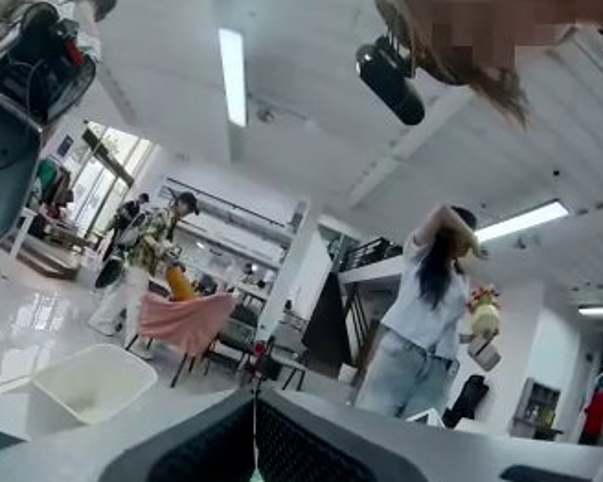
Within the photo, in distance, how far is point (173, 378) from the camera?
77.59 inches

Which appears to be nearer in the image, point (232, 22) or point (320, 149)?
point (232, 22)

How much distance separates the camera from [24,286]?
2077 mm

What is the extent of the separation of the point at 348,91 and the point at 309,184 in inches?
81.09

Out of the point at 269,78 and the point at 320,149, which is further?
the point at 320,149

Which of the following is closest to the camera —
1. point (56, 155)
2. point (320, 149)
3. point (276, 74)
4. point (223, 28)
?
point (223, 28)

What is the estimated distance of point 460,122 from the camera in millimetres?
2292

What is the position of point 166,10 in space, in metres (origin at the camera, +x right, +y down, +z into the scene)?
(-1.158, -2.192, 1.981)

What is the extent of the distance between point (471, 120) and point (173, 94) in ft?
11.322

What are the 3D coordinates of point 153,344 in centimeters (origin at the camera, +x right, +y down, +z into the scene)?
(-159.1, 114.2, 262.9)

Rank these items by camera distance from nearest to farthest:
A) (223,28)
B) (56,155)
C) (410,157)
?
(223,28) < (410,157) < (56,155)

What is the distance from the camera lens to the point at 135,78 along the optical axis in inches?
120.53

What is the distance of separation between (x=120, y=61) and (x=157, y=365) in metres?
3.688

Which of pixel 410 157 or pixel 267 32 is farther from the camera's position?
pixel 410 157

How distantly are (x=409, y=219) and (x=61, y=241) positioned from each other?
20.772 feet

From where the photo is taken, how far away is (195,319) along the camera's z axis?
2.055 metres

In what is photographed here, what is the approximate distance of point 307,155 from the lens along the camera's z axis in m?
3.708

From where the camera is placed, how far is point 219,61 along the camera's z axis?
2525mm

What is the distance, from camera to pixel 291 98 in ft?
9.145

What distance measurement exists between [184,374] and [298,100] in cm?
299.8

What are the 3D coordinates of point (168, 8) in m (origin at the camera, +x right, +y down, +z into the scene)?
(-1.127, -2.184, 1.956)

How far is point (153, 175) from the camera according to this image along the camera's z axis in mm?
5142

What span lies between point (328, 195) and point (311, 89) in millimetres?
2037
